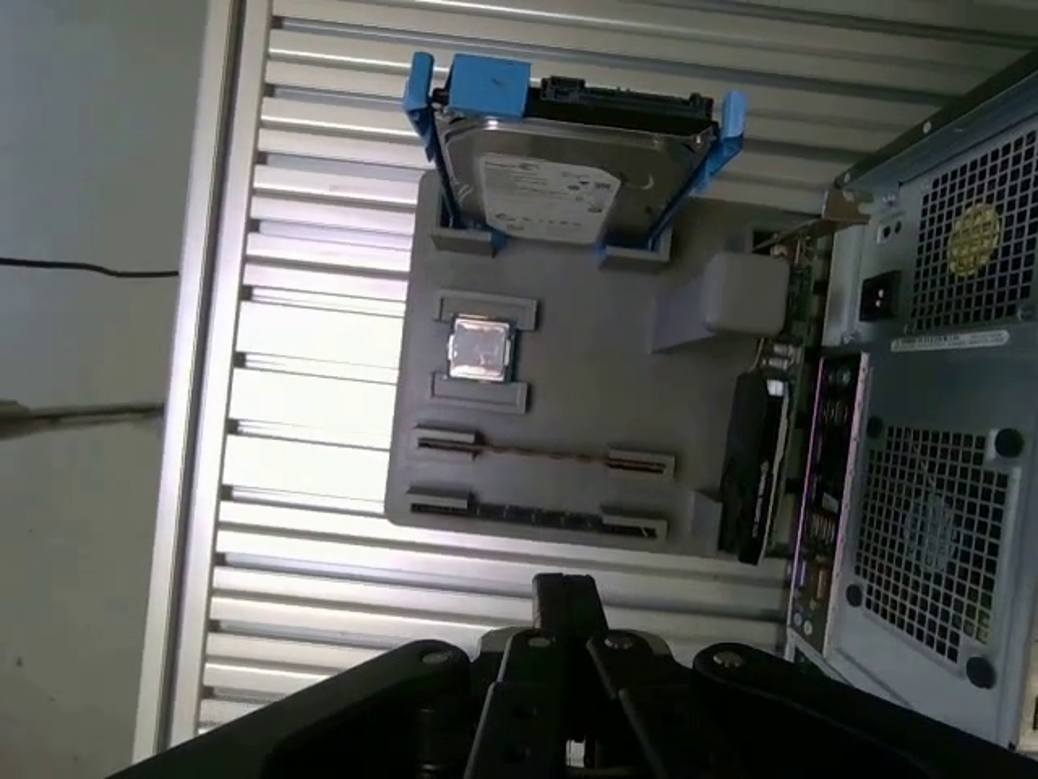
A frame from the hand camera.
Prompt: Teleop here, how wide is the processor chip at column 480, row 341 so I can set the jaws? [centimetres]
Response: It's about 3.6 centimetres across.

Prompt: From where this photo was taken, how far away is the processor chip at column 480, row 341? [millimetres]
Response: About 357 millimetres.

